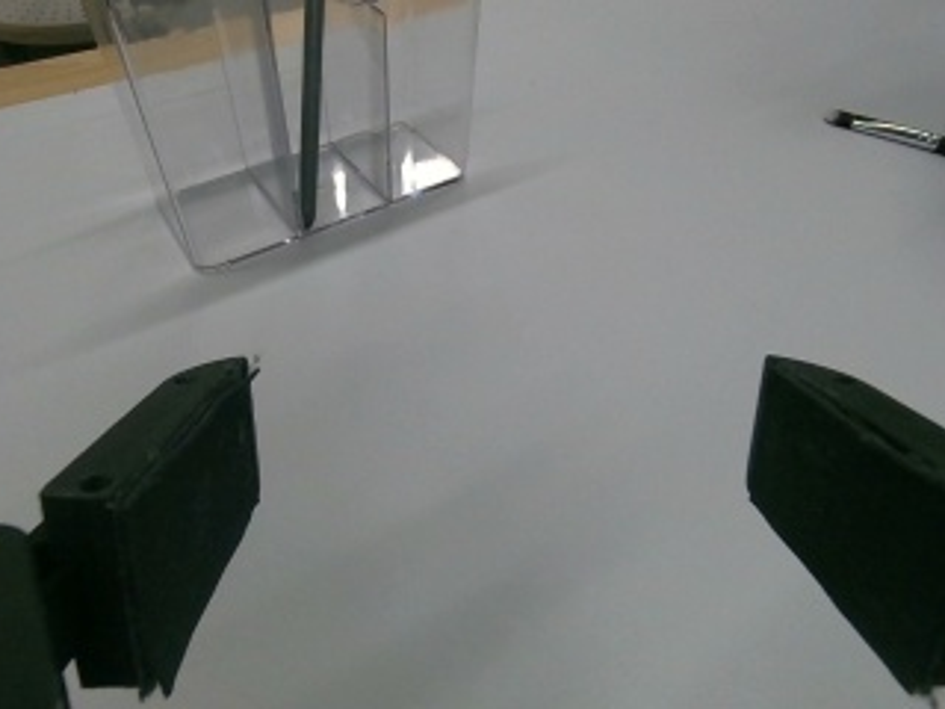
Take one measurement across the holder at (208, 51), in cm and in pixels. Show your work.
Physical span ≈ 13.0 cm
Edge pixels: (137, 134), (468, 134)
Apparent span = 468 - 137 = 331 px
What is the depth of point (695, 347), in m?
0.23
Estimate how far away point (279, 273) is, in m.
0.25
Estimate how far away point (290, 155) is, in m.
0.23
